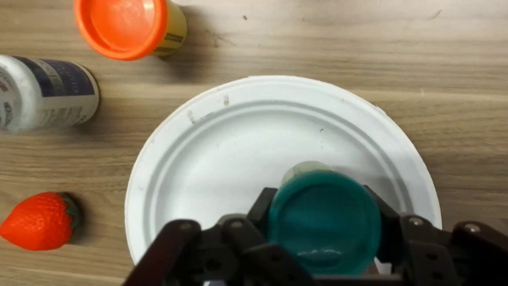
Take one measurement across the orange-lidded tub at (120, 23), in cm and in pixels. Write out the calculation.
Actual span ≈ 6.5 cm
Opposite edges: (79, 30), (187, 30)
Span in the image = 187 − 79 = 108 px
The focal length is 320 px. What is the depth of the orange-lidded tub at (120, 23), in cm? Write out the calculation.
Depth = focal length × actual span ÷ span in the image = 320 × 6.5 ÷ 108 = 19.3 cm
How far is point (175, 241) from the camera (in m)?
0.11
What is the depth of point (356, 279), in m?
0.10
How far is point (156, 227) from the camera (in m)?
0.24
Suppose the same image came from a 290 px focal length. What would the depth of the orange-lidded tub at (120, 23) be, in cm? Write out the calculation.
Depth = focal length × actual span ÷ span in the image = 290 × 6.5 ÷ 108 = 17.5 cm
